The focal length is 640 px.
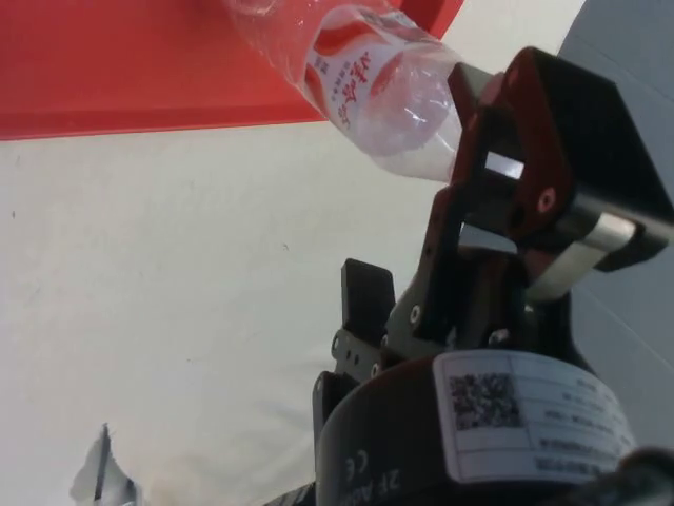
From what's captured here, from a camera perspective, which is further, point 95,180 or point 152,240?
point 152,240

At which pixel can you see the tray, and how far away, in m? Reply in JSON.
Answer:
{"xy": [126, 74], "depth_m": 0.396}

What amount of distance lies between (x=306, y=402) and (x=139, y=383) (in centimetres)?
32.0

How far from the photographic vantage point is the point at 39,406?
22.61 inches

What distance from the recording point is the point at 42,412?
0.582 m

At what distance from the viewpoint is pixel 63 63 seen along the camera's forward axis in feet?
1.212

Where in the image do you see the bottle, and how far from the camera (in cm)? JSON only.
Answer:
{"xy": [364, 84], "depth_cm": 29.8}

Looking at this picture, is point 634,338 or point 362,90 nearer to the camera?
point 362,90

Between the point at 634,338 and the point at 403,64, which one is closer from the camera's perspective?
the point at 403,64

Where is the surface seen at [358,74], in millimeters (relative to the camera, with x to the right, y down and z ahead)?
(9, -89, 300)

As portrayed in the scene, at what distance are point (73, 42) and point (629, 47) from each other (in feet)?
3.274

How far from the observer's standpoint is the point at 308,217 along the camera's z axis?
0.611 metres

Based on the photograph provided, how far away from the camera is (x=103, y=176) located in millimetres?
442

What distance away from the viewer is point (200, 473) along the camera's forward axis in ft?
2.845

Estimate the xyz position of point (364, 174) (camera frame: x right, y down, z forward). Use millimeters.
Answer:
(25, -87, 616)

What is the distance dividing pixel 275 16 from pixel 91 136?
153mm

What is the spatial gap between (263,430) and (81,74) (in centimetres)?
61.8

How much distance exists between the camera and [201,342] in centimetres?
65.2

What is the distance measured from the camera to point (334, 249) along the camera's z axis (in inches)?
26.69
